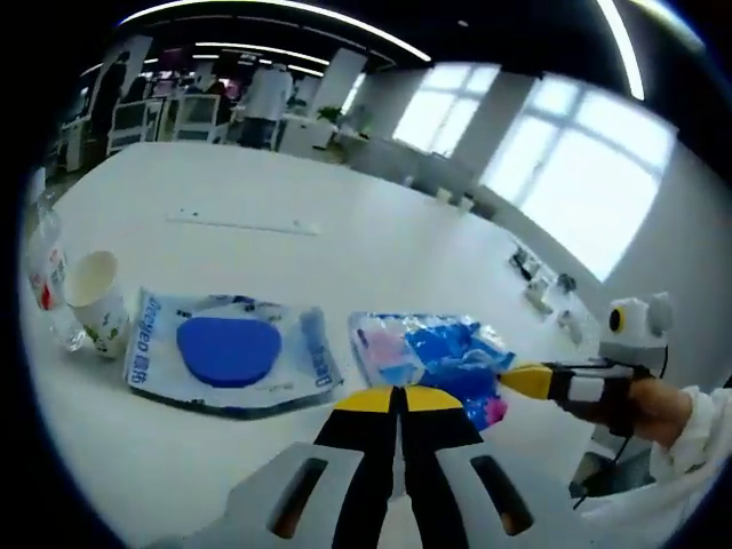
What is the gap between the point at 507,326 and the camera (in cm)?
47.1

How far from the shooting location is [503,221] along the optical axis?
225.9 cm

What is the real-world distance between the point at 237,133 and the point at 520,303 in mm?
3066

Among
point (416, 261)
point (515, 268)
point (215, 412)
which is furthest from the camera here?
point (515, 268)

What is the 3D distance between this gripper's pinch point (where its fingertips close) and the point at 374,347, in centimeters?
2.8

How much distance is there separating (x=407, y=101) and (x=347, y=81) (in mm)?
1774

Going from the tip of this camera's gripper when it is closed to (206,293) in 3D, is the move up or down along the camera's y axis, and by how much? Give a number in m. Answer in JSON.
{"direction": "up", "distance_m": 0.037}

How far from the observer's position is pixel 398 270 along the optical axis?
45.2 centimetres

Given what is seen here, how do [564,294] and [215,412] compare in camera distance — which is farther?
[564,294]

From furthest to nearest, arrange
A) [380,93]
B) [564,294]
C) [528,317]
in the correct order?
[380,93], [564,294], [528,317]

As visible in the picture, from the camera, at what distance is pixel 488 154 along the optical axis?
2.375m

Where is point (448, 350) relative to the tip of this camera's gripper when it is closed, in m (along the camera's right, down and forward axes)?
(0.047, 0.001, 0.049)

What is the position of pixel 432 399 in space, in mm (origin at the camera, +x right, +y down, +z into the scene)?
(18, 48, 90)

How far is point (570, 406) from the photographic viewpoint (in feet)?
0.476

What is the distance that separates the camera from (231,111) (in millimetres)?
1729

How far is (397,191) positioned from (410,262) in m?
0.577

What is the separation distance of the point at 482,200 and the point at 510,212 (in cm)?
39.4

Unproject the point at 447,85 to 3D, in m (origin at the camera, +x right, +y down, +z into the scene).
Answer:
(0.931, -3.151, 2.858)

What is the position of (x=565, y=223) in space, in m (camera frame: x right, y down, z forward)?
(1.583, -0.526, 1.721)

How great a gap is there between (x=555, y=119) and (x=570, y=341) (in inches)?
95.61

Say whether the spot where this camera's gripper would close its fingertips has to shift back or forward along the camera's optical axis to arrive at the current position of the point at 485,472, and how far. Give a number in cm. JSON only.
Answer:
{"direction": "back", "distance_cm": 7.7}

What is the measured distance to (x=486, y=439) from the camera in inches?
9.08

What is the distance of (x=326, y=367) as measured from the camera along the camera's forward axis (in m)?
0.208

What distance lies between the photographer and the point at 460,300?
18.33 inches

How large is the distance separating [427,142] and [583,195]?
2490 millimetres

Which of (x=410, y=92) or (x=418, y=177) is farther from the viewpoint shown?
(x=410, y=92)
